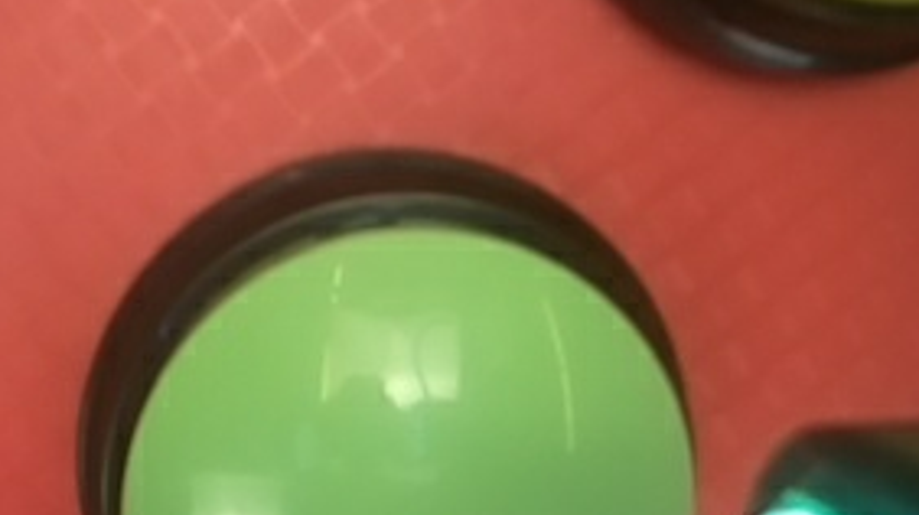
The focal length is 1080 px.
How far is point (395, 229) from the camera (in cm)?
12.8
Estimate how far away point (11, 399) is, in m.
0.158
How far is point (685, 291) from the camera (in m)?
0.165
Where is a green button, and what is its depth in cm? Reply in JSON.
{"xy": [408, 490], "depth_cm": 12.7}
